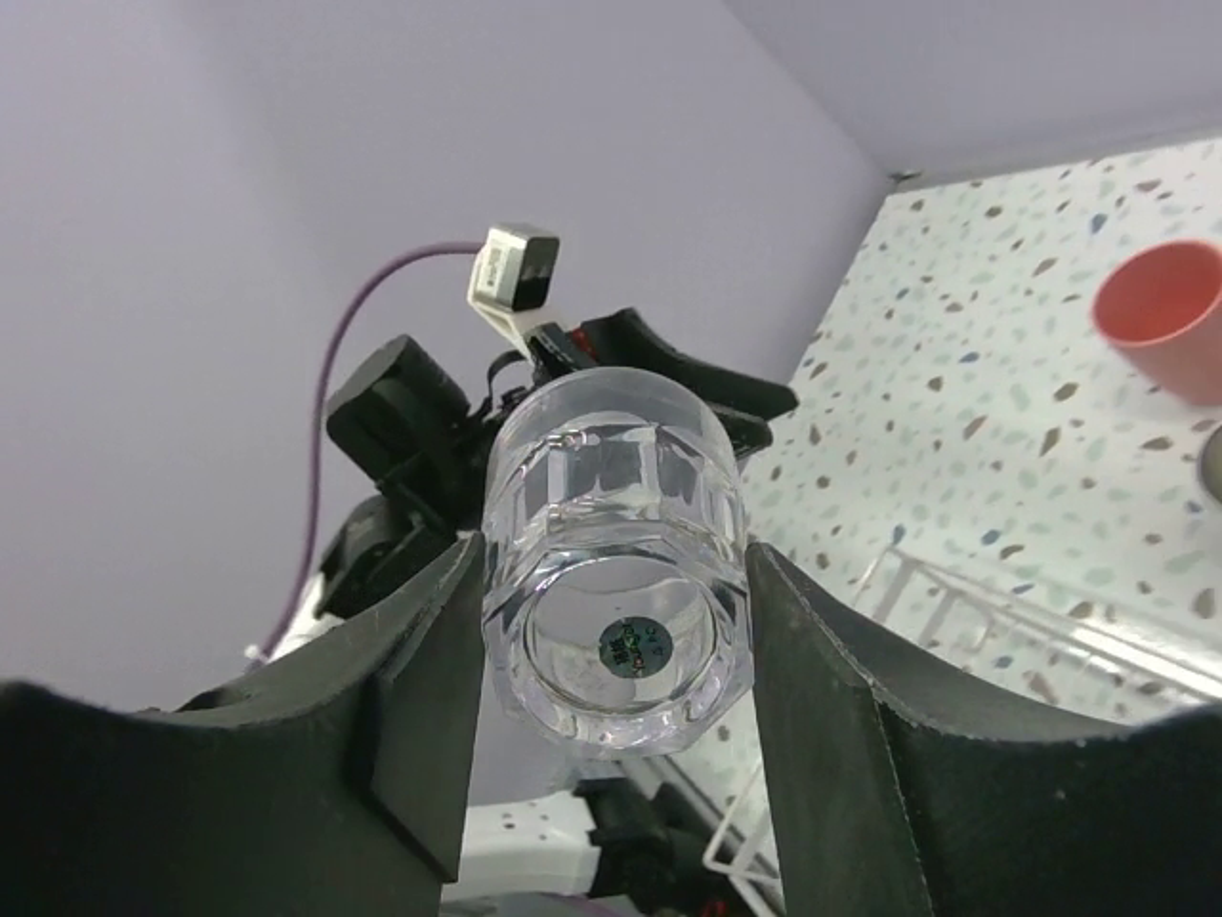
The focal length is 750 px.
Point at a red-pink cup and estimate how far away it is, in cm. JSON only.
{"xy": [1159, 300], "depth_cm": 51.3}
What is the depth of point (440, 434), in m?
0.417
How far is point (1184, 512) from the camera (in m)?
0.501
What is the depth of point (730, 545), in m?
0.133
